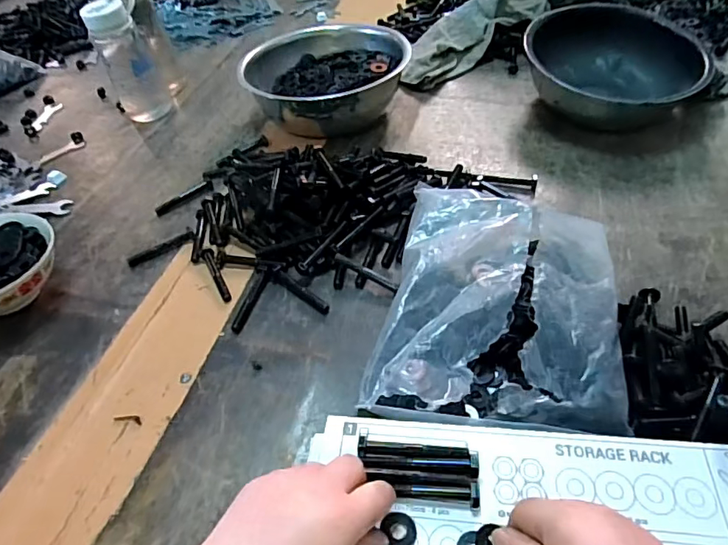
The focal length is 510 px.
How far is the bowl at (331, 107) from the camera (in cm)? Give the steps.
Edges: (238, 82), (411, 47)
Actual size ~ 26.4 cm
Size in the image = sqrt((411 - 238)**2 + (82 - 47)**2) = 177 px
Distance from the camera = focal length * actual size / size in the image = 510 * 26.4 / 177 = 76.1 cm
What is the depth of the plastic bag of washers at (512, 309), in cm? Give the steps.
Edges: (358, 395), (628, 395)
Actual size ~ 24.9 cm
Size in the image = 628 - 358 = 270 px
Distance from the camera = focal length * actual size / size in the image = 510 * 24.9 / 270 = 47.0 cm
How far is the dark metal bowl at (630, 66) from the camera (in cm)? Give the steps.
Edges: (529, 66), (715, 66)
Actual size ~ 26.4 cm
Size in the image = 715 - 529 = 186 px
Distance from the camera = focal length * actual size / size in the image = 510 * 26.4 / 186 = 72.4 cm
